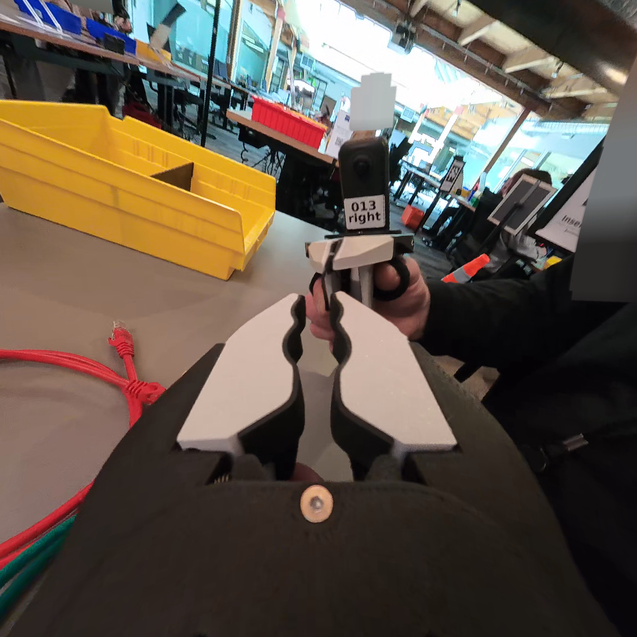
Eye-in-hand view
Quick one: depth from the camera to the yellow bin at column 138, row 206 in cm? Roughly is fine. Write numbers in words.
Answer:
Thirty centimetres.
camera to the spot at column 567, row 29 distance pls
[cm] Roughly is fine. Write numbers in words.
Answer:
Two hundred ninety-five centimetres.
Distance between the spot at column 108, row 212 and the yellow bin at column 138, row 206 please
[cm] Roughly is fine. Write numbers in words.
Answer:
Four centimetres.
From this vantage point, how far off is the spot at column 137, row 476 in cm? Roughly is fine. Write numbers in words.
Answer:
Six centimetres.
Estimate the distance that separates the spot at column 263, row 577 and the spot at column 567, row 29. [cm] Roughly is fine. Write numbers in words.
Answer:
Five hundred fifteen centimetres.
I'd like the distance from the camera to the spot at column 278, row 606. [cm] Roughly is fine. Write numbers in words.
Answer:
Four centimetres.
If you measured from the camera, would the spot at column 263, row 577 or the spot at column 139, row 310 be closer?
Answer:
The spot at column 263, row 577.
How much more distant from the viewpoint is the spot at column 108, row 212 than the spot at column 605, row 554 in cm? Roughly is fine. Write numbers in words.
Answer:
Thirteen centimetres.
